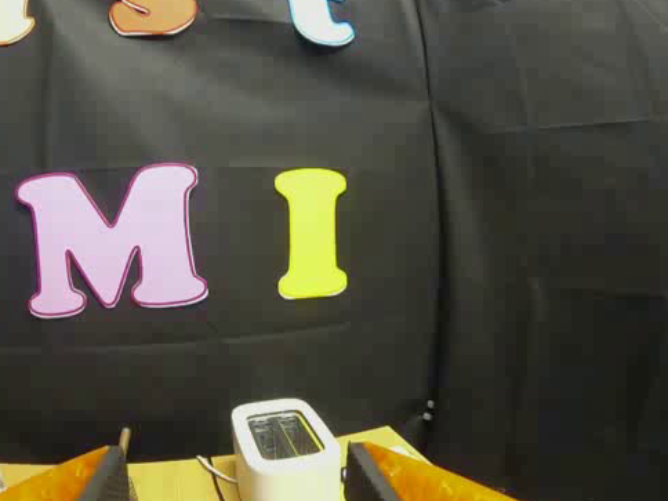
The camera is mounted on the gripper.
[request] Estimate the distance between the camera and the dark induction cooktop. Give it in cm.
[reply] Not in the image
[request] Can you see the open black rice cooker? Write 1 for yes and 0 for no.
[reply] 0
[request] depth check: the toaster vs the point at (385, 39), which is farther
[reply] The point at (385, 39)
